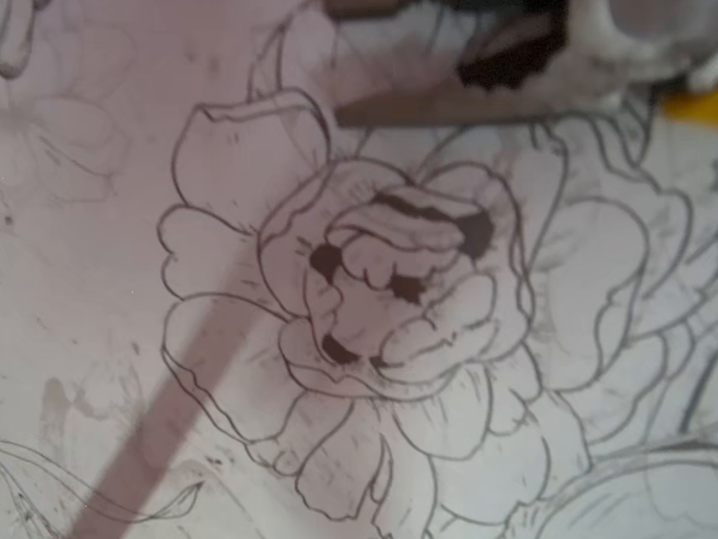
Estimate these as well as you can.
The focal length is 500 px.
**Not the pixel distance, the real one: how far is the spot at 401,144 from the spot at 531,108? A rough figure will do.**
1 in

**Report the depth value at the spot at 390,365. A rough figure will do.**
4 in

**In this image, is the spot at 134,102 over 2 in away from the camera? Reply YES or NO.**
YES

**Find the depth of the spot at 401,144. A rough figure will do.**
4 in

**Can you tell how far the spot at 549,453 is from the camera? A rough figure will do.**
4 in

